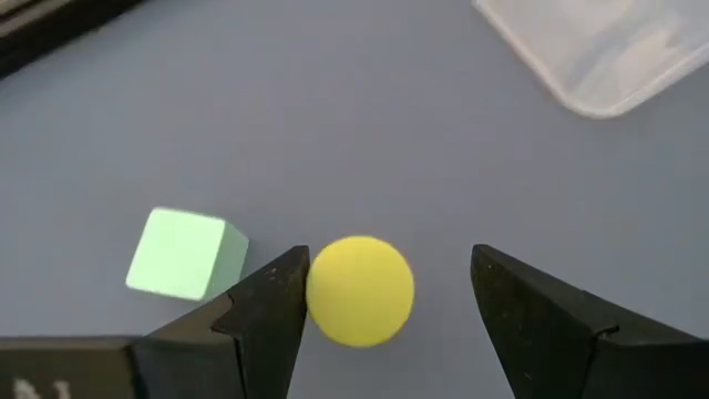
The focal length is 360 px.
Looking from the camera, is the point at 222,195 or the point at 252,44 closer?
the point at 222,195

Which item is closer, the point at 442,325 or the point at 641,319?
the point at 641,319

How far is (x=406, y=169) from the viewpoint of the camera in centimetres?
15.8

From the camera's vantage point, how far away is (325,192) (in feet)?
0.505

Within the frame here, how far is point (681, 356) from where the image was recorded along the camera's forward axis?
43 mm

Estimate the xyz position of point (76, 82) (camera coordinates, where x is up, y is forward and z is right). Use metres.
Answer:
(0.057, 0.167, -0.132)

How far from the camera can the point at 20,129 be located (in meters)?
0.160

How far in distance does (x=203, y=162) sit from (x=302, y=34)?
80 millimetres

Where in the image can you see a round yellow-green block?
(360,290)

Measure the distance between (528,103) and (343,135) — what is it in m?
0.089

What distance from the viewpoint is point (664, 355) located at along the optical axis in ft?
0.149

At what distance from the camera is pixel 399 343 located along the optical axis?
0.137 meters

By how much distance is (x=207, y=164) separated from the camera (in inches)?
6.16

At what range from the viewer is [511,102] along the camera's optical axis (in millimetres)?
169

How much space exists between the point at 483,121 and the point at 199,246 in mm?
132

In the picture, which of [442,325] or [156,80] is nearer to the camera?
[442,325]

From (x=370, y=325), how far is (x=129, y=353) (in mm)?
60

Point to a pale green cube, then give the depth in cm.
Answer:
(182, 254), 13.0 cm

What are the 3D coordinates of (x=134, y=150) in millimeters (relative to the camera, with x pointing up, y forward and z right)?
(23, 158, -99)
